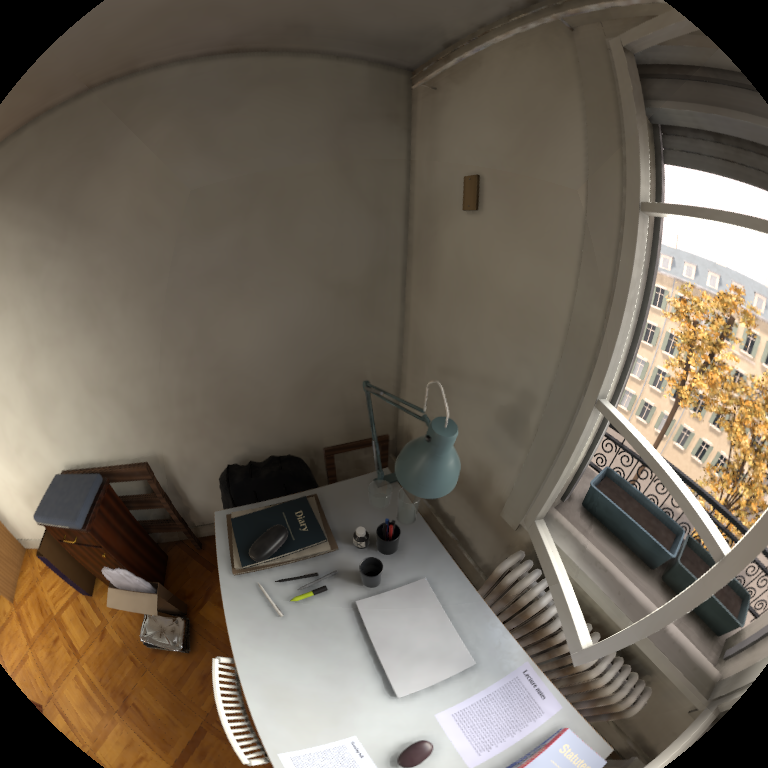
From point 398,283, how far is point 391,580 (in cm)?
122.6

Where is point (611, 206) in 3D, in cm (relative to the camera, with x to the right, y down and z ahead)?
(50.5, -39.4, 40.4)

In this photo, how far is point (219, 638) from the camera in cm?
89.6

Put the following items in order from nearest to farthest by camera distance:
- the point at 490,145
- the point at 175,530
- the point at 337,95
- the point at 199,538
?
1. the point at 490,145
2. the point at 337,95
3. the point at 175,530
4. the point at 199,538

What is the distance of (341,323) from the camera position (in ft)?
4.20

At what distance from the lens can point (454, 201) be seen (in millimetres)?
880

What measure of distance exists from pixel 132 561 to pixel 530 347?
204.4cm

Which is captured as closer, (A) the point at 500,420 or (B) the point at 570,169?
(B) the point at 570,169

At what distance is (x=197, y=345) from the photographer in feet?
3.36

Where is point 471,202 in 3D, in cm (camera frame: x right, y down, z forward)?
(29.2, -60.7, 79.4)

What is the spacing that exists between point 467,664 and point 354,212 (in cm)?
161.9

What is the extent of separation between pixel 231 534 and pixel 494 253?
1.30 meters

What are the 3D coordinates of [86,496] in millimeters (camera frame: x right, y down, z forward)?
(-1355, 512, 718)

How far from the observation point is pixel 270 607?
2.029 ft

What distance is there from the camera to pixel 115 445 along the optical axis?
3.210ft

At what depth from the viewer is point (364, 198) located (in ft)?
3.44

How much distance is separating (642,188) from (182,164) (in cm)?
138.7

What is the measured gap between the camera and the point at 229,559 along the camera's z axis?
73.8cm

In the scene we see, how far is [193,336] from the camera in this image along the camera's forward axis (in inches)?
39.37

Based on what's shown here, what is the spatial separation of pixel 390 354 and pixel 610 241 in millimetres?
1149

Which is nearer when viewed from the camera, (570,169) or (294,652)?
(570,169)

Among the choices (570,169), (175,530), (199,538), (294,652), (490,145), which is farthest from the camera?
(199,538)
